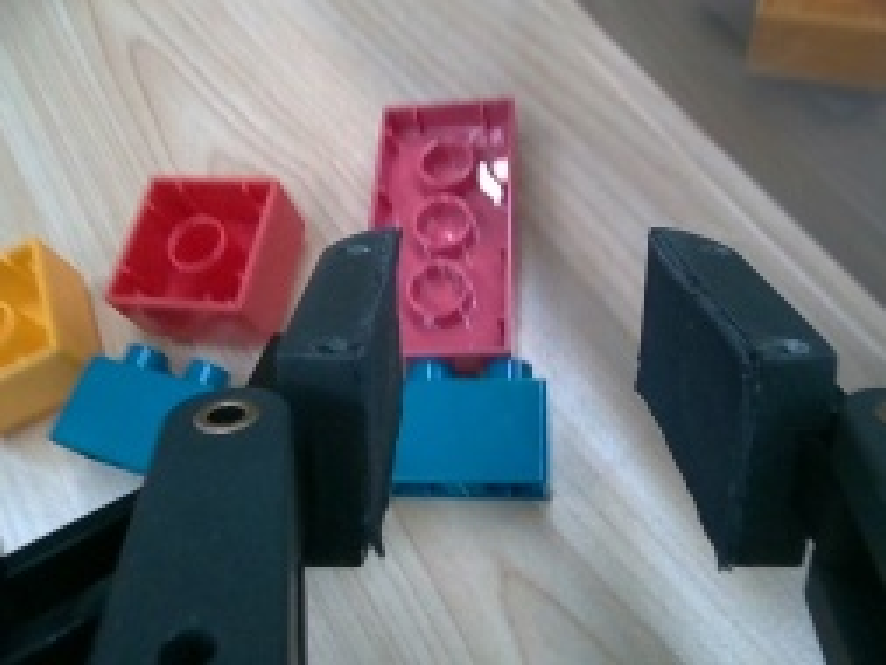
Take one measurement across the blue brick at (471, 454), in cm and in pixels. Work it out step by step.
True size ≈ 2.1 cm
Edges: (471, 379), (471, 495)
Size in the image = 495 − 379 = 116 px
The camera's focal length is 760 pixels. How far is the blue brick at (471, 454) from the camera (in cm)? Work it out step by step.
Depth = focal length × true size ÷ size in the image = 760 × 2.1 ÷ 116 = 13.8 cm
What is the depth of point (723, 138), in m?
0.18
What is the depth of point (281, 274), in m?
0.17
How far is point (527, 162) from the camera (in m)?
0.18
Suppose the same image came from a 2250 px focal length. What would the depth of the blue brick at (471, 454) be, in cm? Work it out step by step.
Depth = focal length × true size ÷ size in the image = 2250 × 2.1 ÷ 116 = 40.7 cm
